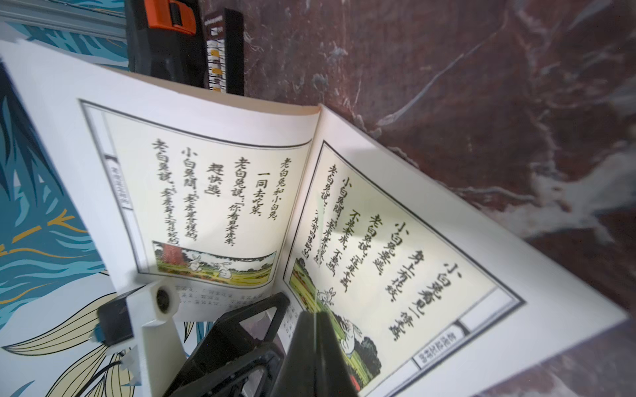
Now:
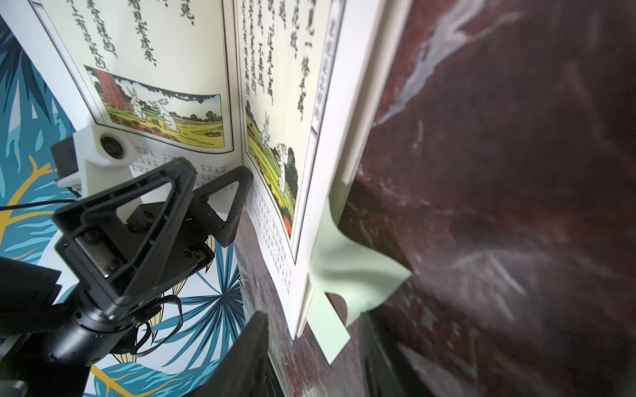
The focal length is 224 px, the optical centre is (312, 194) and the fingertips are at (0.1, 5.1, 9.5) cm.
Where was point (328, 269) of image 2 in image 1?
out of view
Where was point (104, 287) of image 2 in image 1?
out of view
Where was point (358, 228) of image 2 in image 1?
out of view
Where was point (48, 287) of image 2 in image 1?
out of view
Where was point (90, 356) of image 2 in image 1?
out of view
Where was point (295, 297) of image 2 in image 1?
out of view
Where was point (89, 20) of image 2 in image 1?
[181, 222]
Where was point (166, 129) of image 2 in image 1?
[219, 277]
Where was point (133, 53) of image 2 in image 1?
[215, 239]
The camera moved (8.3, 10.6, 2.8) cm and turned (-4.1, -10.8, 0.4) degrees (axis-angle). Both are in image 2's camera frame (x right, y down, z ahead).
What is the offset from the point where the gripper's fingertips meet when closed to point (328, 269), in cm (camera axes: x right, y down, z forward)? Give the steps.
Match in image 1: out of view, so can't triangulate
Depth ≈ 11.3 cm
Right of the camera ≈ 0.8 cm
Down from the camera ≈ 3.5 cm
From the fingertips = (right, down, depth) - fingertips = (0.8, 3.5, 11.3) - (0.1, 5.1, 9.5) = (0.7, -1.6, 1.8) cm
If I closed now, would that point be between the fingertips? no
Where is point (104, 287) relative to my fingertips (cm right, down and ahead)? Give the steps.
Match in image 1: out of view, so can't triangulate
Depth ≈ 12.9 cm
Right of the camera ≈ -12.1 cm
Down from the camera ≈ 5.0 cm
From the fingertips = (right, down, depth) - fingertips = (-12.1, 5.0, 12.9) - (0.1, 5.1, 9.5) = (-12.2, -0.1, 3.4) cm
If I closed now, would that point be between the fingertips? no
